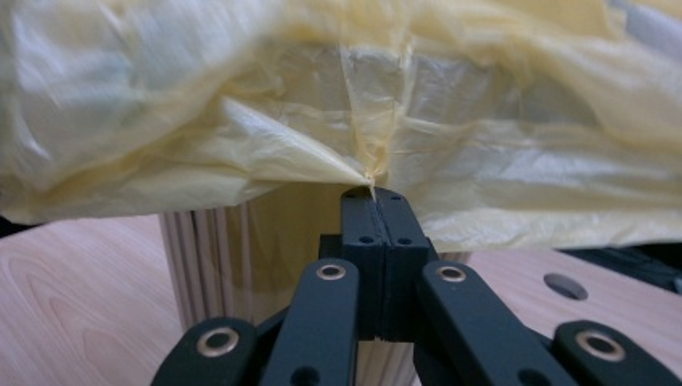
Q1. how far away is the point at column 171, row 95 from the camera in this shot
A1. Looks like 0.10 meters.

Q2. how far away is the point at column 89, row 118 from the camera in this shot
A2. Looks like 0.09 meters.

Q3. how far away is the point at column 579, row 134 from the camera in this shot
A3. Looks like 0.12 meters.

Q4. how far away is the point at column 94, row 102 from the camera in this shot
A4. Looks like 0.09 meters.

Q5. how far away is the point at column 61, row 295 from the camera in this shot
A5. Looks like 0.33 meters.

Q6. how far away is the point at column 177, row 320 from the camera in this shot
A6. Looks like 0.32 meters.

